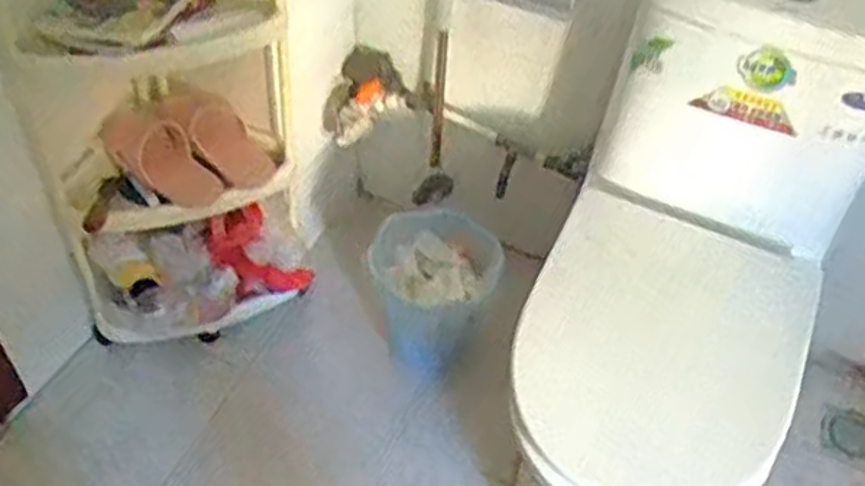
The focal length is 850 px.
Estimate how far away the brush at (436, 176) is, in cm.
162.8
